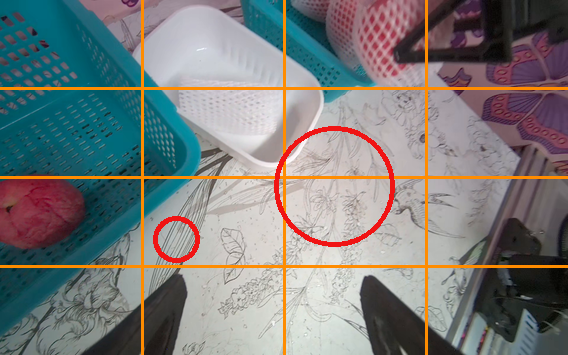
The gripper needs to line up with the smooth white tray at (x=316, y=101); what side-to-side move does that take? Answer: Right: 62 mm
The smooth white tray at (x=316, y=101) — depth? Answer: 297 mm
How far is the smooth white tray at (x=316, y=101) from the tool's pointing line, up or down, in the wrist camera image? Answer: Up: 44 mm
